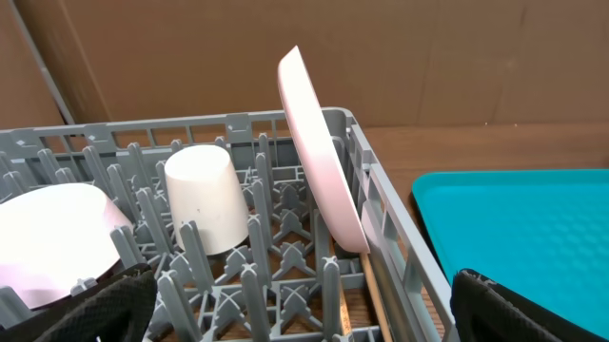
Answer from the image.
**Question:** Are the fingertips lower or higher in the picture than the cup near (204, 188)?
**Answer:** Lower.

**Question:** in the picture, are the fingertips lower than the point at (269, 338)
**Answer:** Nope.

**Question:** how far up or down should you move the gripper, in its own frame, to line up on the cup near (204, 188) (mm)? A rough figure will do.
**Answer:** 53 mm down.

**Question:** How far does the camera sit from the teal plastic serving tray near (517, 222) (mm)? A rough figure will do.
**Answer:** Approximately 347 mm.

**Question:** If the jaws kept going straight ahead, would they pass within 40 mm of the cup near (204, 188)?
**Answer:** Nope.

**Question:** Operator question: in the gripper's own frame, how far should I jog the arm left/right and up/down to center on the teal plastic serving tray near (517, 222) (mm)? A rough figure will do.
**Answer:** 240 mm right / 132 mm down.

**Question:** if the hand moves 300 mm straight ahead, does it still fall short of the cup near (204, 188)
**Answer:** Nope.

